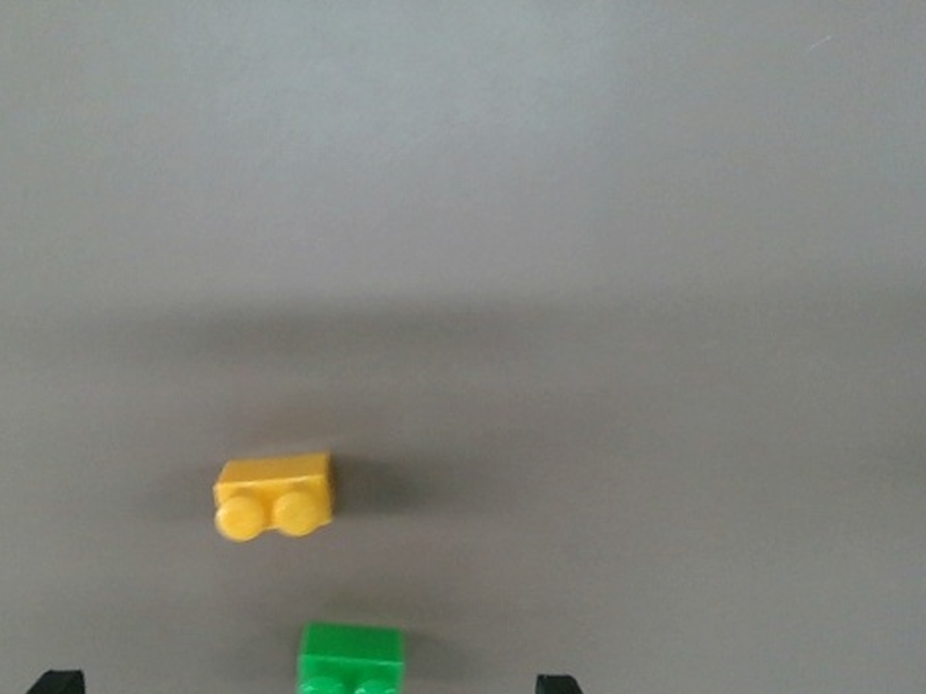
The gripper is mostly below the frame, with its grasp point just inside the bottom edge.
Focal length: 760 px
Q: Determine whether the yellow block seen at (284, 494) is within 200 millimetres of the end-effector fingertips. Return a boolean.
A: false
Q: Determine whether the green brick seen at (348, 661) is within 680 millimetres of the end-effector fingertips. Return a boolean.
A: true
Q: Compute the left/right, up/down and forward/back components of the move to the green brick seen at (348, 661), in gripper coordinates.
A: right by 2 millimetres, down by 122 millimetres, forward by 292 millimetres
